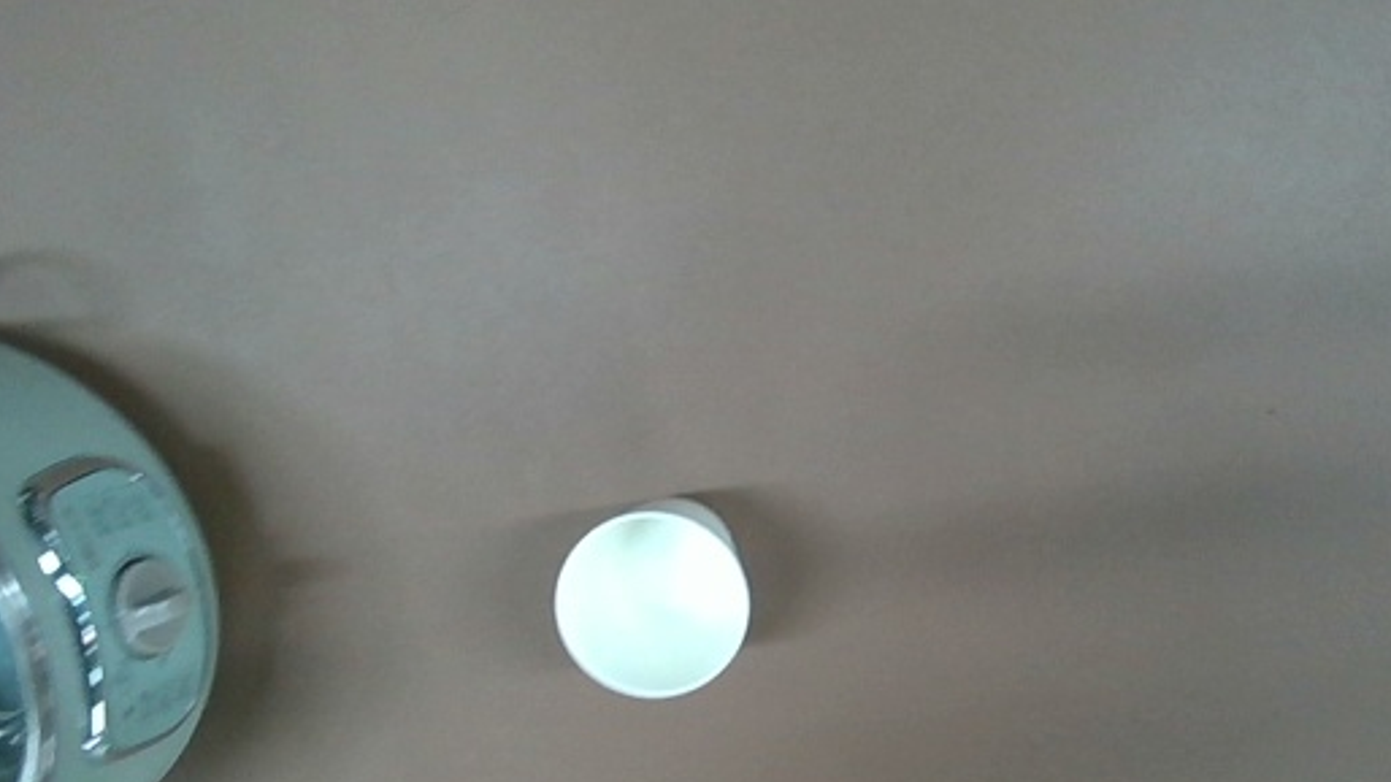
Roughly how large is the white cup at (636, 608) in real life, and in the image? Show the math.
Actual size ≈ 7.9 cm
Endpoints: (560, 634), (742, 573)
Size in pixels = sqrt((742 - 560)^2 + (634 - 573)^2) = 192 px
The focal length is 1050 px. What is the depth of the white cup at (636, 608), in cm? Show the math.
Distance from the camera = focal length * actual size / size in pixels = 1050 * 7.9 / 192 = 43.2 cm
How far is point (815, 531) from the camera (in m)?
0.50
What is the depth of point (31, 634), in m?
0.38
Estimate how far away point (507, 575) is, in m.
0.50
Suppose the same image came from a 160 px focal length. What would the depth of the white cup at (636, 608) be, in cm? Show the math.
Distance from the camera = focal length * actual size / size in pixels = 160 * 7.9 / 192 = 6.6 cm
